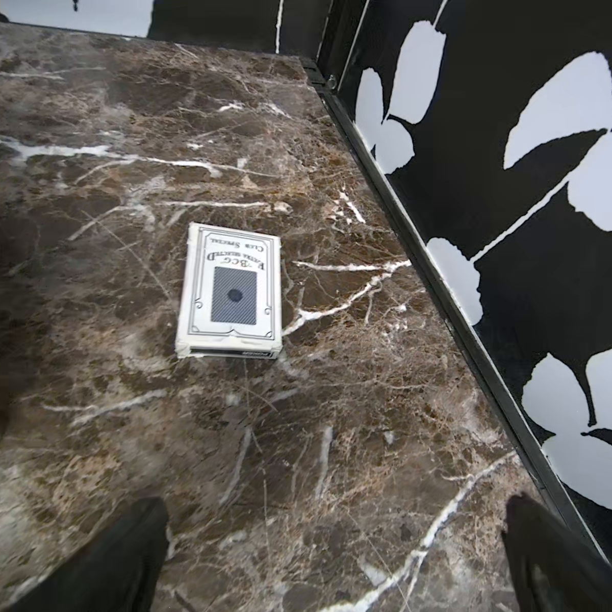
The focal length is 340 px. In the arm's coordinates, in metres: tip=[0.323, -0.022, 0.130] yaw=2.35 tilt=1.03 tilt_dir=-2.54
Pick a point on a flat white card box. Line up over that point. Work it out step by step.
Flat white card box: at (230, 296)
Going straight down, the gripper lands at: (270, 521)
Gap right in the picture ≈ -0.042 m
Gap up in the picture ≈ 0.122 m
Picture right, in the arm's axes = (cos(yaw), sin(yaw)) = (cos(2.35), sin(2.35)) = (-0.703, 0.711)
Picture up, in the arm's axes = (-sin(yaw), cos(yaw)) = (-0.711, -0.703)
Move = gap right × picture right + gap up × picture up = -0.042 × (-0.703, 0.711) + 0.122 × (-0.711, -0.703) = (-0.057, -0.116) m
New position = tip + move = (0.323, -0.022) + (-0.057, -0.116) = (0.266, -0.138) m
Distance to move = √((-0.057)² + (-0.116)²) = 0.129 m
Lined up already (within 0.02 m)? 0.129 ≥ 0.02, so no
